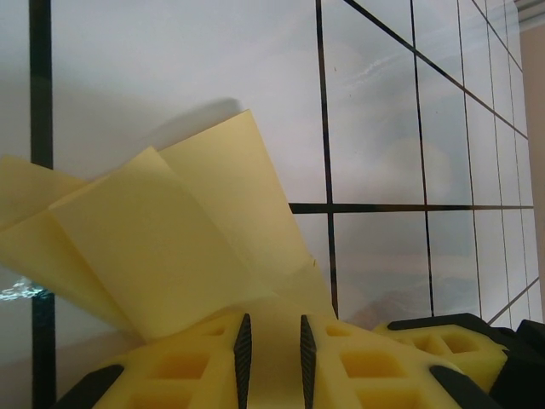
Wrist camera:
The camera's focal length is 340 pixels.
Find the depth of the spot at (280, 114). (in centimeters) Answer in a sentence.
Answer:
It's about 12.1 cm away.
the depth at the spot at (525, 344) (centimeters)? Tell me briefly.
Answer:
Close to 12.4 cm.
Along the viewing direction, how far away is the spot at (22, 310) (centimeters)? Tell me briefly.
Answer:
About 6.6 cm.
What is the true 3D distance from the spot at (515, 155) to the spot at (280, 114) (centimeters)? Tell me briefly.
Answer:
Close to 42.6 cm.
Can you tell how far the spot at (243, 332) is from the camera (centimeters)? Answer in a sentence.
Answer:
It's about 8.2 cm away.
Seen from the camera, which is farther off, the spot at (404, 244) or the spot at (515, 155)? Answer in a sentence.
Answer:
The spot at (515, 155) lies farther out.
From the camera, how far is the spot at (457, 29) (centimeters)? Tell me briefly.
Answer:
Maybe 28.2 cm.
